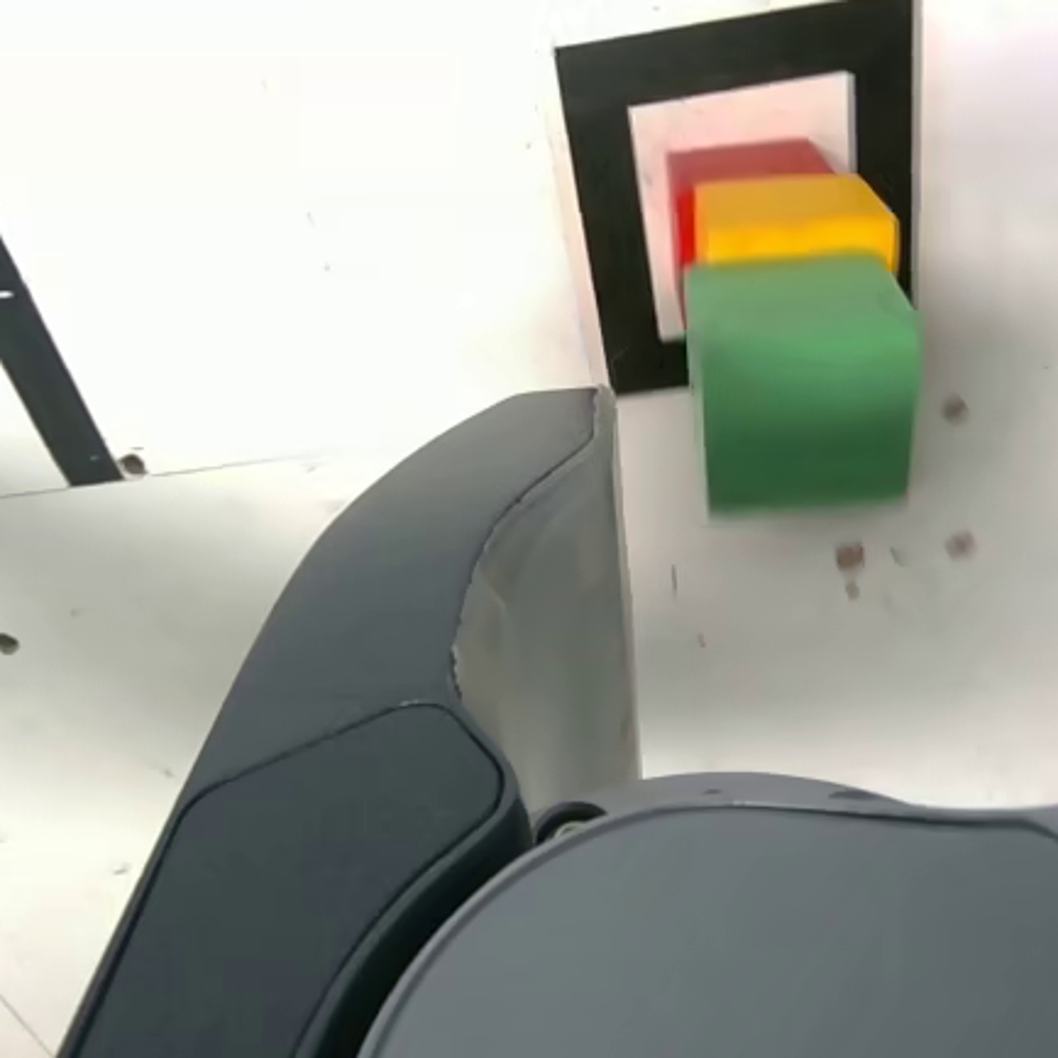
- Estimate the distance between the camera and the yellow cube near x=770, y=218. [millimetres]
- 210 mm from the camera.
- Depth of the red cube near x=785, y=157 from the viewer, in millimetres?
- Depth: 258 mm.
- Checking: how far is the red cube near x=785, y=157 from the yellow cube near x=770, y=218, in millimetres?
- It's about 59 mm.
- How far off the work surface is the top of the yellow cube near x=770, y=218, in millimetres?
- It reaches 79 mm.
